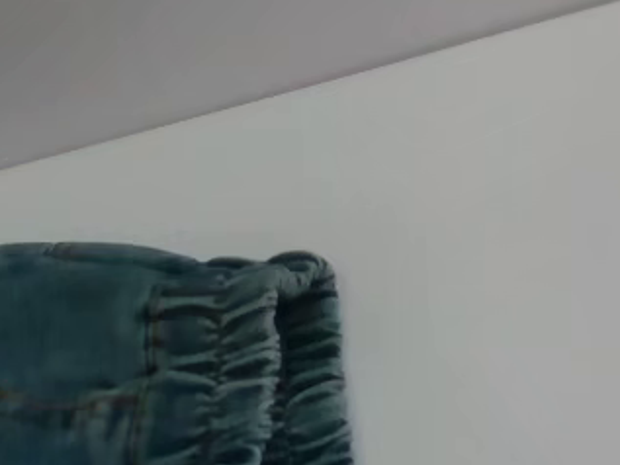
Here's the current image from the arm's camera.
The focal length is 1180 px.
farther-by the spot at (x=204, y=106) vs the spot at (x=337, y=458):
5 in
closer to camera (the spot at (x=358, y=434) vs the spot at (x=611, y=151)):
the spot at (x=358, y=434)
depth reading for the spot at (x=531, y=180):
15 in
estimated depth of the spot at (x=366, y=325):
14 in
